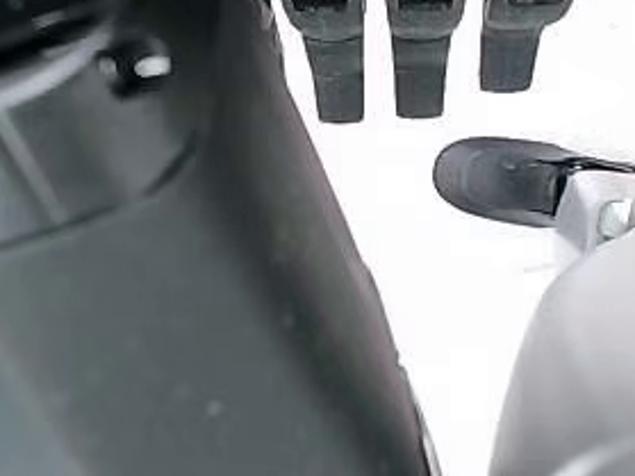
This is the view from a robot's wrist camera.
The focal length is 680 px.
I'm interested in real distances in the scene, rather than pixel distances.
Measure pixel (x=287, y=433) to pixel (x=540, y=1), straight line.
Around 0.077 m, point to point.
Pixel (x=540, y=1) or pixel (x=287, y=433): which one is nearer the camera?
Pixel (x=287, y=433).
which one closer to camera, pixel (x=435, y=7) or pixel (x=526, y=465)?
Pixel (x=526, y=465) is nearer.
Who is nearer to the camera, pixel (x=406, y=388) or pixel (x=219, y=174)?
Should be pixel (x=219, y=174).
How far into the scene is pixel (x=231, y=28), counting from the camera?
Close to 0.062 m.
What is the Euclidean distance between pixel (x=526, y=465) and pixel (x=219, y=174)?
That's roughly 0.046 m.
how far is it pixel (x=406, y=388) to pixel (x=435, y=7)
They're about 0.071 m apart.
